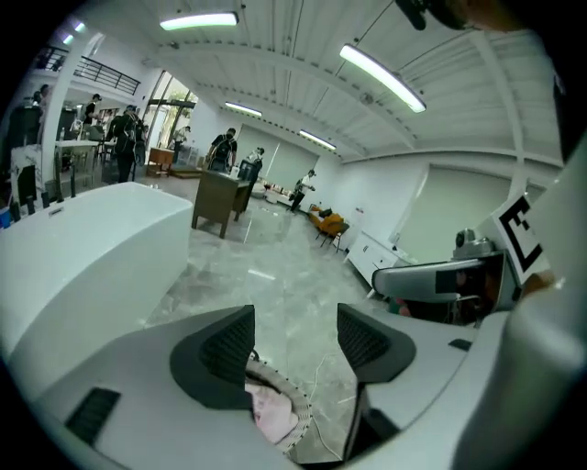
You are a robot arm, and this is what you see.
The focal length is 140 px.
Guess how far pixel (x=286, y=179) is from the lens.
5.0 m.

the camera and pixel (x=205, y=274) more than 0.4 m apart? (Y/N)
Y.

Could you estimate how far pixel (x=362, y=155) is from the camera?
3.6 m.

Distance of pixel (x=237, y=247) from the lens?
1.6 m.

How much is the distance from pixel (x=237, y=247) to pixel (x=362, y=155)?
4.2 m.

